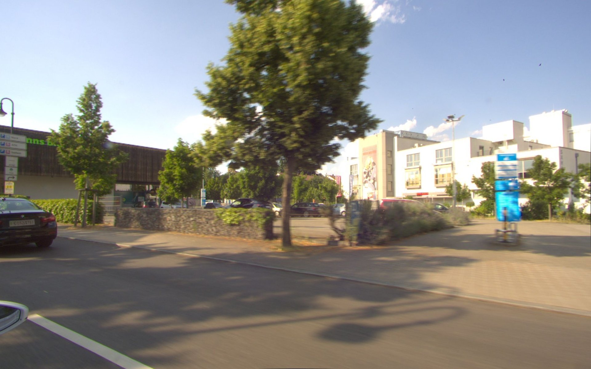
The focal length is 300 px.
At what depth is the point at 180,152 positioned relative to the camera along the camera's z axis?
2167 centimetres

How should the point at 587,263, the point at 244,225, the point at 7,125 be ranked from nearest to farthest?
the point at 587,263 < the point at 244,225 < the point at 7,125

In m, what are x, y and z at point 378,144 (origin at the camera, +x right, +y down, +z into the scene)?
(17.64, -9.46, 64.73)

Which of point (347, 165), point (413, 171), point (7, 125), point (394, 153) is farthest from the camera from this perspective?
point (347, 165)

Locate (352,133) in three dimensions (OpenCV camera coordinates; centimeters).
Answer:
(175, -167, 926)

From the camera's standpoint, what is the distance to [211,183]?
69.6m

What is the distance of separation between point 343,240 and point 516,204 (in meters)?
8.76

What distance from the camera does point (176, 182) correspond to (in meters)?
22.7

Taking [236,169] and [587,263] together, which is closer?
[587,263]

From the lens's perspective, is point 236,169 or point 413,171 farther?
point 413,171

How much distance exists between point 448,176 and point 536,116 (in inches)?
902

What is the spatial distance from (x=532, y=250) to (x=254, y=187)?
73.7ft

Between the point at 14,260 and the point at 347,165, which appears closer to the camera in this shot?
the point at 14,260

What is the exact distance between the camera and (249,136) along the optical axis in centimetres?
946

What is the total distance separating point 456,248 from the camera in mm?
8618

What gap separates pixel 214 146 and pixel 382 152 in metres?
59.1

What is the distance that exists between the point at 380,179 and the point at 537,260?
192 feet

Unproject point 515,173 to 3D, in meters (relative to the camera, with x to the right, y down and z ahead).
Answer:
(9.21, -0.68, 12.66)

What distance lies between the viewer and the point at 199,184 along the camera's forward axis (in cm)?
2263

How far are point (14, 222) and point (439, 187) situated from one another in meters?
57.8

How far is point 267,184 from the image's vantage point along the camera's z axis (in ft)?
92.2

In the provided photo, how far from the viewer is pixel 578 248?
927 centimetres

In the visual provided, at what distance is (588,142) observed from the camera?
5404 centimetres
